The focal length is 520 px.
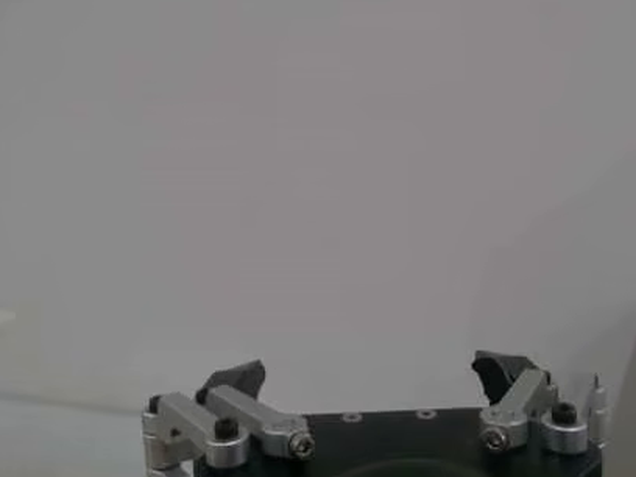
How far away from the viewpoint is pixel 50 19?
553 millimetres

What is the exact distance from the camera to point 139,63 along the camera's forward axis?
0.549m

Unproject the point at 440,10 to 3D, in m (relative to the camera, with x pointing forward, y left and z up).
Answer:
(0.506, -0.122, 0.226)

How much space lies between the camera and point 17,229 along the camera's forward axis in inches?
22.76

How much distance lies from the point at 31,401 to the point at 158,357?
0.156 metres

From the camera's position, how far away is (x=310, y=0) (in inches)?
20.58

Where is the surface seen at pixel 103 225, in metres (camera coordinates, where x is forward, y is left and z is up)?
(0.571, 0.233, 0.014)

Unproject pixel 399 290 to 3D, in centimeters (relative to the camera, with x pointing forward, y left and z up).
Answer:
(53.9, -8.7, -5.5)

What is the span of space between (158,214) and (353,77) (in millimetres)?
252

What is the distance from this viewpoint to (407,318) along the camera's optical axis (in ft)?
1.773

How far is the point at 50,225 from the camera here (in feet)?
1.888

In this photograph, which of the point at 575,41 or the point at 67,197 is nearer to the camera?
the point at 575,41

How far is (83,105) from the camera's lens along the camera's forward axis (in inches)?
22.03

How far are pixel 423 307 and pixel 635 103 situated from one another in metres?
0.290

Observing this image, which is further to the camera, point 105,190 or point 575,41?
point 105,190

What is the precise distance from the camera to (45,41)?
55.6cm

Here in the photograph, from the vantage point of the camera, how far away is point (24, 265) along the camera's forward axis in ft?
1.910

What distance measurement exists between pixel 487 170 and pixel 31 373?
54.9 centimetres

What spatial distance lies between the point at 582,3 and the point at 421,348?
378 mm

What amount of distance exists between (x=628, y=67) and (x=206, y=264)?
0.472 meters
